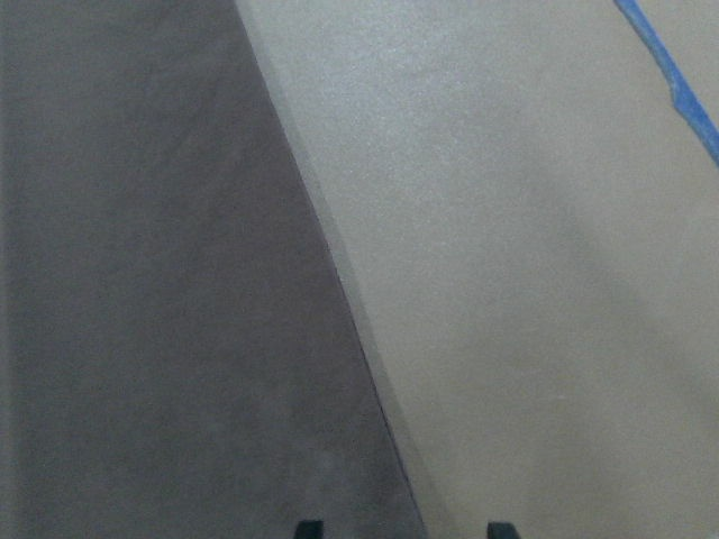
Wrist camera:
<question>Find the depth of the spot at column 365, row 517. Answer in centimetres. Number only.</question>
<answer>16.9</answer>
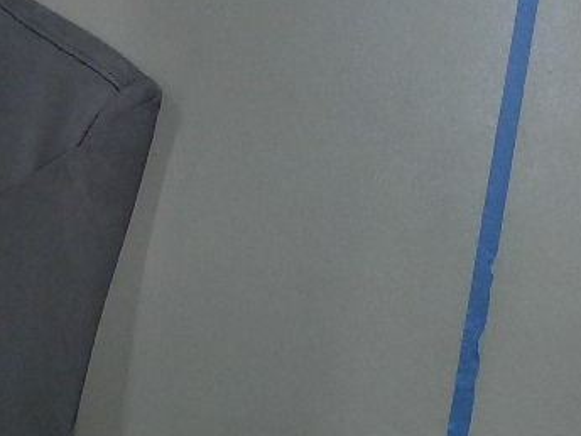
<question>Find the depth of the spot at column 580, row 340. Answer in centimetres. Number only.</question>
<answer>37.2</answer>
